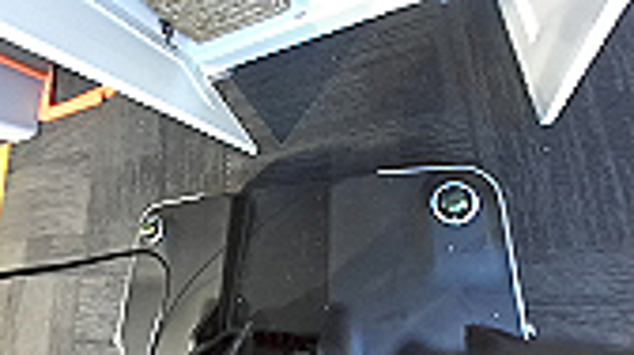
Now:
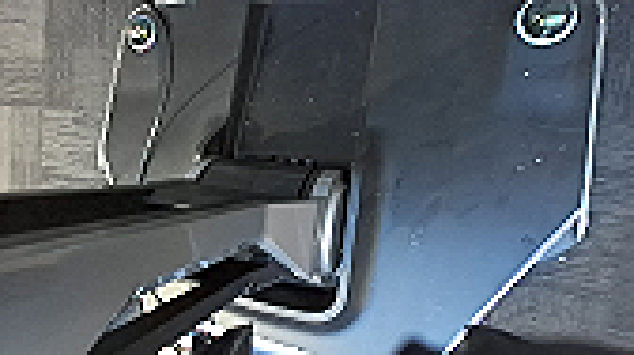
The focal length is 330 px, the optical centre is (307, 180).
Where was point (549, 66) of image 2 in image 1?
[467, 240]
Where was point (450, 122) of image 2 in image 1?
[399, 294]
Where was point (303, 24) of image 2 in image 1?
[278, 208]
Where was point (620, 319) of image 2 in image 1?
out of view
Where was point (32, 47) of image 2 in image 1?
[76, 224]
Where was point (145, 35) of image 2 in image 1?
[154, 232]
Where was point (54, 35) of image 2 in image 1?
[95, 213]
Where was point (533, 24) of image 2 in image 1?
[446, 208]
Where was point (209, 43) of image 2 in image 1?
[204, 234]
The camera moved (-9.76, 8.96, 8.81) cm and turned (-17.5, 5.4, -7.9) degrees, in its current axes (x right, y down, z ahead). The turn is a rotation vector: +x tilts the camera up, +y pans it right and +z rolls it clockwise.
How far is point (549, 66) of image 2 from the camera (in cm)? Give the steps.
Match in image 1: (467, 240)
Lens distortion: small
Without the rotation = (467, 240) rotated by (17.5, -5.4, 7.9) degrees = (425, 156)
Parallax in x = 425 - 549 = -124 px
Pixels from centre = 425 - 307 = 118 px
Depth = (focal length * move right - pixels from centre * move ahead) / parallax = (330 * (-9.76) - 118 * 8.81) / (-124) = (-3220.8 - 1039.58) / (-124) = -4260.38 / (-124) = 34.4 cm
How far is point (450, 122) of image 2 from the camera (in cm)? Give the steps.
Match in image 1: (399, 294)
Lens distortion: small
Without the rotation = (399, 294) rotated by (17.5, -5.4, 7.9) degrees = (353, 197)
Parallax in x = 353 - 450 = -97 px
Pixels from centre = 353 - 307 = 46 px
Depth = (focal length * move right - pixels from centre * move ahead) / parallax = (330 * (-9.76) - 46 * 8.81) / (-97) = (-3220.8 - 405.26) / (-97) = -3626.06 / (-97) = 37.4 cm
